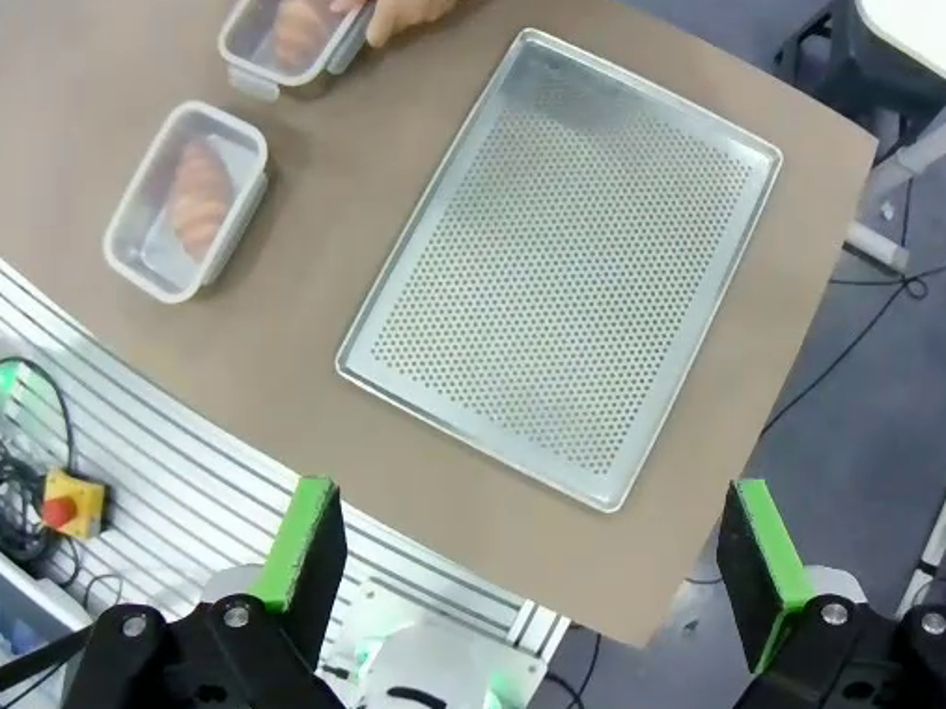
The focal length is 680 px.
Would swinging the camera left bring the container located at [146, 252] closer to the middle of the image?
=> yes
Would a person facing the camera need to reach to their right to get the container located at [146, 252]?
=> yes
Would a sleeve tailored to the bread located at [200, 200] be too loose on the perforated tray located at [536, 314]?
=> no
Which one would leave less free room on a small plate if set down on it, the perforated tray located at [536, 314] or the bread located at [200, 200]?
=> the perforated tray
